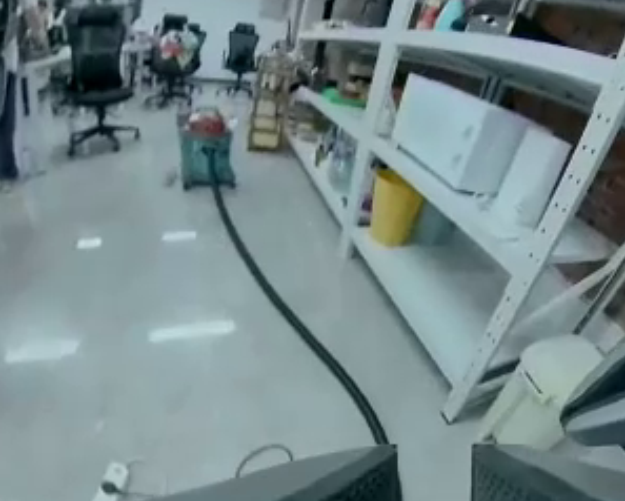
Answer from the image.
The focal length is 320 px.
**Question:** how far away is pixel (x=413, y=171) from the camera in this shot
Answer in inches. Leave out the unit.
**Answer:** 40.3

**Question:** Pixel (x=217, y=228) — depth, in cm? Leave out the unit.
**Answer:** 179.2

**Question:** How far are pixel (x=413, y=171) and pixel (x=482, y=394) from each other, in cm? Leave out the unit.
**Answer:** 78.9

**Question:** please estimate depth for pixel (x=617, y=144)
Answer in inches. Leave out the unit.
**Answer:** 32.0

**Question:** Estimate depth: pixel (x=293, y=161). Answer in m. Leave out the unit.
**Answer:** 2.857

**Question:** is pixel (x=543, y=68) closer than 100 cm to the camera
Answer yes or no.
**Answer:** yes

